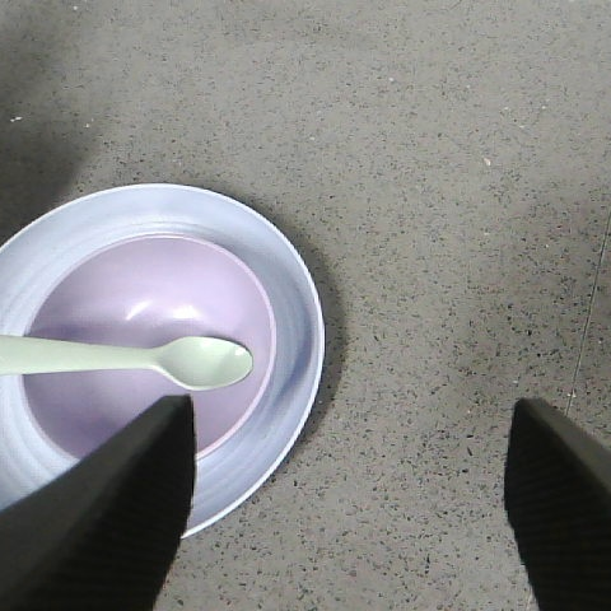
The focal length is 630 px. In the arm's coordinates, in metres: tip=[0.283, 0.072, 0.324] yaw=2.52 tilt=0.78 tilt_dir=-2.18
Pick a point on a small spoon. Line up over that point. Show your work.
Small spoon: at (201, 363)
Going straight down, the gripper lands at: (350, 516)
Error right in the image ≈ -0.087 m
Error up in the image ≈ 0.083 m
Image right, in the arm's axes = (cos(yaw), sin(yaw)) = (cos(2.52), sin(2.52)) = (-0.813, 0.582)
Image up, in the arm's axes = (-sin(yaw), cos(yaw)) = (-0.582, -0.813)
Move = error right × image right + error up × image up = -0.087 × (-0.813, 0.582) + 0.083 × (-0.582, -0.813) = (0.022, -0.118) m
Goal = tip + move = (0.283, 0.072) + (0.022, -0.118) = (0.305, -0.046) m
Length of the move = √(0.022² + (-0.118)²) = 0.120 m
Lined up before moving (within 0.02 m)? 0.120 ≥ 0.02, so no
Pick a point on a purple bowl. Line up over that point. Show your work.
Purple bowl: at (148, 292)
Going straight down, the gripper lands at: (350, 516)
Error right in the image ≈ -0.125 m
Error up in the image ≈ 0.128 m
Image right, in the arm's axes = (cos(yaw), sin(yaw)) = (cos(2.52), sin(2.52)) = (-0.813, 0.582)
Image up, in the arm's axes = (-sin(yaw), cos(yaw)) = (-0.582, -0.813)
Move = error right × image right + error up × image up = -0.125 × (-0.813, 0.582) + 0.128 × (-0.582, -0.813) = (0.027, -0.177) m
Goal = tip + move = (0.283, 0.072) + (0.027, -0.177) = (0.310, -0.105) m
Length of the move = √(0.027² + (-0.177)²) = 0.179 m
Lined up before moving (within 0.02 m)? 0.179 ≥ 0.02, so no
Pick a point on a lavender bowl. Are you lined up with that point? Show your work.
Lavender bowl: at (140, 264)
Going straight down, the gripper lands at: (350, 516)
Error right in the image ≈ -0.127 m
Error up in the image ≈ 0.141 m
Image right, in the arm's axes = (cos(yaw), sin(yaw)) = (cos(2.52), sin(2.52)) = (-0.813, 0.582)
Image up, in the arm's axes = (-sin(yaw), cos(yaw)) = (-0.582, -0.813)
Move = error right × image right + error up × image up = -0.127 × (-0.813, 0.582) + 0.141 × (-0.582, -0.813) = (0.021, -0.189) m
Goal = tip + move = (0.283, 0.072) + (0.021, -0.189) = (0.304, -0.117) m
Length of the move = √(0.021² + (-0.189)²) = 0.190 m
Lined up (within 0.02 m)? 0.190 ≥ 0.02, so no
